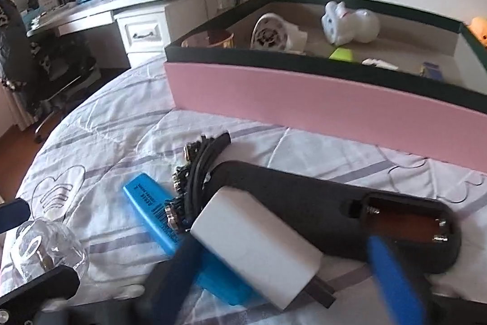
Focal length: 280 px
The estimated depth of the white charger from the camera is 98 mm.
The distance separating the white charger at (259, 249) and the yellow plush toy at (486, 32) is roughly 1205 mm.
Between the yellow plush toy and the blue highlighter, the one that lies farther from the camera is the yellow plush toy.
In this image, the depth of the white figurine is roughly 291 mm.
